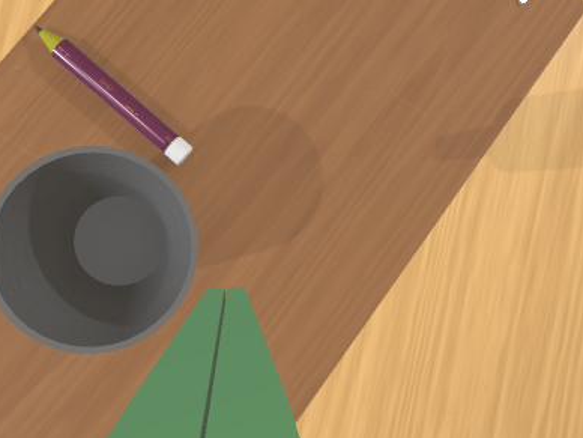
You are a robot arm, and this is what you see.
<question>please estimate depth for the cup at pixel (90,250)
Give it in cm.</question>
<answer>31.1</answer>
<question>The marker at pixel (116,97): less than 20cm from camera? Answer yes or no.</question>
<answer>No</answer>
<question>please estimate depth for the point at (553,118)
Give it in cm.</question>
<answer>39.0</answer>
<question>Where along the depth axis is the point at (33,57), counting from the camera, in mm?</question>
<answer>307</answer>
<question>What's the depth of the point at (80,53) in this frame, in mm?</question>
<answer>302</answer>
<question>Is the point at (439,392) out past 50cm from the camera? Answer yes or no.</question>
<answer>No</answer>
